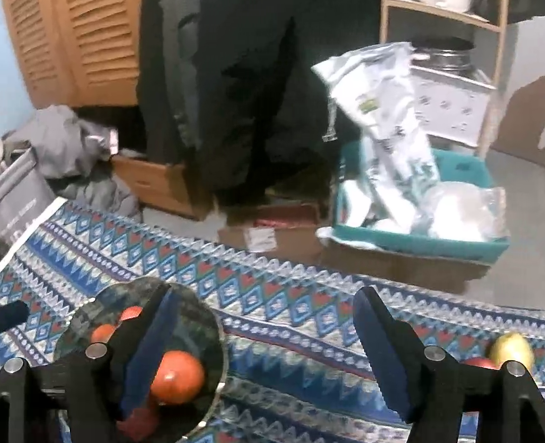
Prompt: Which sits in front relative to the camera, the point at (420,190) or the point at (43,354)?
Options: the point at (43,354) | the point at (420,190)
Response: the point at (43,354)

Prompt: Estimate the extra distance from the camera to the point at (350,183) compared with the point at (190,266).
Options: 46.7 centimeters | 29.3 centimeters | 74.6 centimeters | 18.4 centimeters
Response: 18.4 centimeters

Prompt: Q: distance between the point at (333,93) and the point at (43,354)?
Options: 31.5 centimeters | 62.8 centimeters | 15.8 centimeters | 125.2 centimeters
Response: 62.8 centimeters

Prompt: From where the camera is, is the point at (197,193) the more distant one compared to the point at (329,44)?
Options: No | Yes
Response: Yes

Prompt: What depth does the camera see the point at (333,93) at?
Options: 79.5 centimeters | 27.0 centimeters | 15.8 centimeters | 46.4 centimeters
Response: 46.4 centimeters

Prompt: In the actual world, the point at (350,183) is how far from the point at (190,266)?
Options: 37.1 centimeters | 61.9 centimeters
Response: 37.1 centimeters

